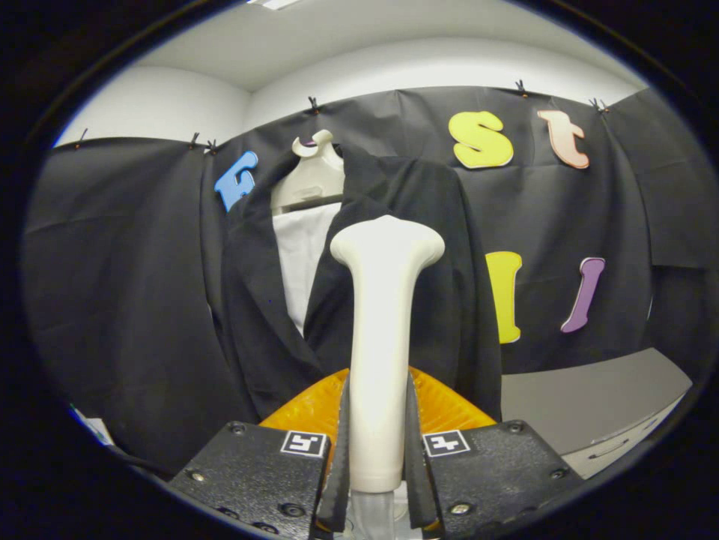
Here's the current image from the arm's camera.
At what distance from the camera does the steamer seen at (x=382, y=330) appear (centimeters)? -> 11.7 cm
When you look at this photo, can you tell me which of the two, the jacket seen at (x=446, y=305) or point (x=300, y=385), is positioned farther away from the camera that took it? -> Point (x=300, y=385)
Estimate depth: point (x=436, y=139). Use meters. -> 0.613 m
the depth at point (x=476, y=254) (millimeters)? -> 290 mm
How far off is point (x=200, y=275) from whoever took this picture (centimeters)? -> 83.0 cm
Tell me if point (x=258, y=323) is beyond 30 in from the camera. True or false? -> False
